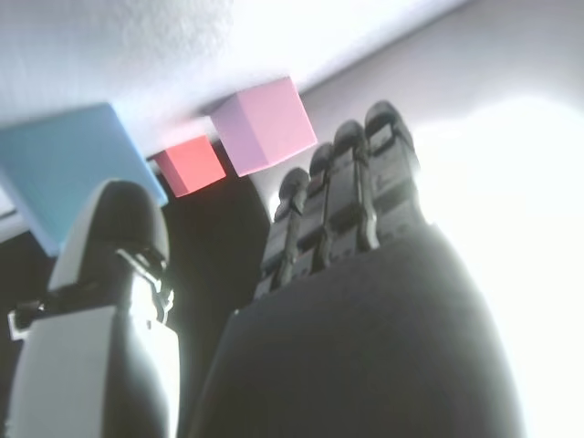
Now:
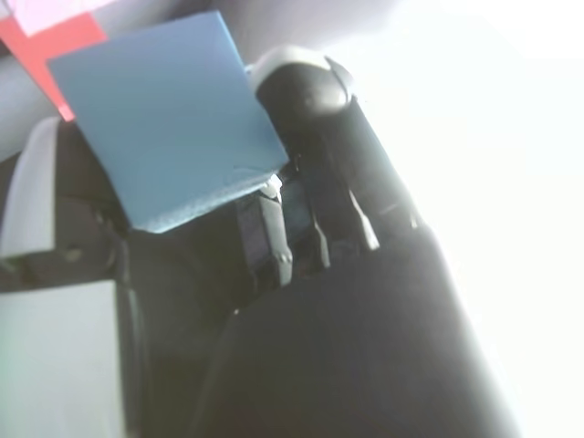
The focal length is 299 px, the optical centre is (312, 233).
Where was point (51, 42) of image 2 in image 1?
[191, 161]
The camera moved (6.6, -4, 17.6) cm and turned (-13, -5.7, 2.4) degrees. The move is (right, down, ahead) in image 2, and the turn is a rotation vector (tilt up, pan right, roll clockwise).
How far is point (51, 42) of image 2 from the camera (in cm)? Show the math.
Match in image 1: (191, 161)
Lens distortion: too large to triangulate
Estimated depth ≈ 22.1 cm
